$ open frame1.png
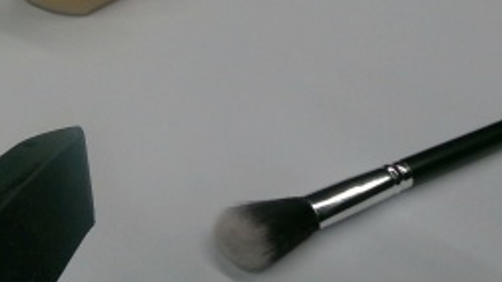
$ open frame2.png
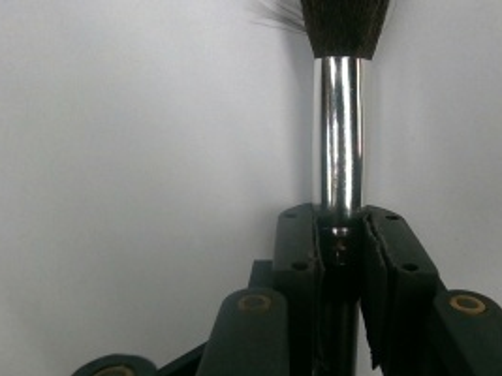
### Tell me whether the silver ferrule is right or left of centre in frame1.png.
right

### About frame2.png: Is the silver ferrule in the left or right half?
right

